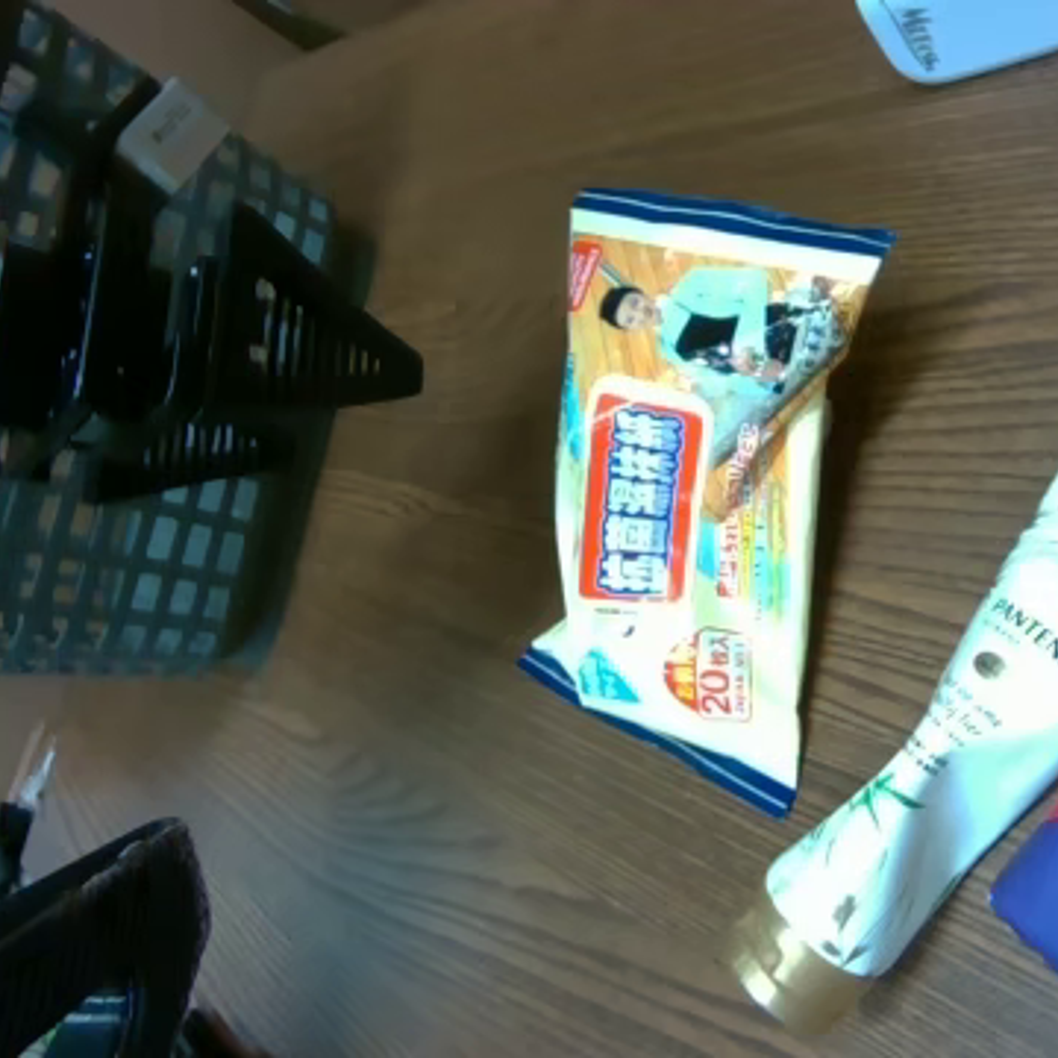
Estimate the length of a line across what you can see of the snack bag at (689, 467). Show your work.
True size ≈ 20.7 cm
Edges: (643, 733), (735, 206)
Apparent size = √((735 - 643)² + (733 - 206)²) = 535 px
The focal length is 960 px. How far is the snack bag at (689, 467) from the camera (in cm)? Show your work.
Distance = focal length × true size / apparent size = 960 × 20.7 / 535 = 37.1 cm
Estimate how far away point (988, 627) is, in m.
0.285
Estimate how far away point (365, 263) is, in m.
0.700
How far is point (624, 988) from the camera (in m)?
0.397
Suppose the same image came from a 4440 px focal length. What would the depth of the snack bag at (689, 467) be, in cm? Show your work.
Distance = focal length × true size / apparent size = 4440 × 20.7 / 535 = 171.8 cm
